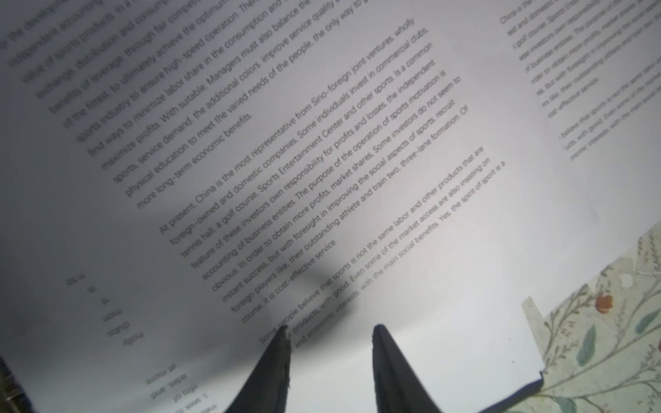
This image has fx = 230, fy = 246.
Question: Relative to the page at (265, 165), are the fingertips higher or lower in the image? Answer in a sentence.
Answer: The fingertips are lower in the image.

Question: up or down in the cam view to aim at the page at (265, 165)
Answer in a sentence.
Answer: Head up to aim at the page at (265, 165).

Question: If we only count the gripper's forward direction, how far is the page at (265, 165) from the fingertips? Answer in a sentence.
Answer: The page at (265, 165) is 37mm ahead.

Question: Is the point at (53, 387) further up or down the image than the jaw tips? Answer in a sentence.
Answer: In the image, the point at (53, 387) appears further down.

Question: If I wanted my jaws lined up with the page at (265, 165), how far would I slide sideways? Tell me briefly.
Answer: Looks like 27mm left.

